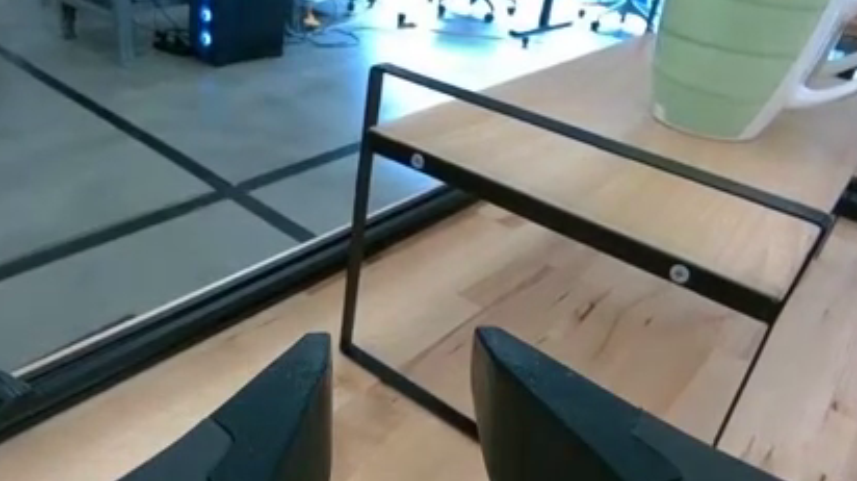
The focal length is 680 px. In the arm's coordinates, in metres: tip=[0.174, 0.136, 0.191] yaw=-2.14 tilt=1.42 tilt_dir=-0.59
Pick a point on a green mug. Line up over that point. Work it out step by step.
Green mug: pixel (747, 15)
Where the gripper would land: below the image
Error right in the image ≈ 0.194 m
Error up in the image ≈ 0.266 m
Image right, in the arm's axes = (cos(yaw), sin(yaw)) = (cos(-2.14), sin(-2.14)) = (-0.539, -0.842)
Image up, in the arm's axes = (-sin(yaw), cos(yaw)) = (0.842, -0.539)
Move = error right × image right + error up × image up = 0.194 × (-0.539, -0.842) + 0.266 × (0.842, -0.539) = (0.119, -0.307) m
Goal = tip + move = (0.174, 0.136) + (0.119, -0.307) = (0.293, -0.171) m
Distance to move = √(0.119² + (-0.307)²) = 0.329 m
Lined up before the move (within 0.02 m)? 0.329 ≥ 0.02, so no
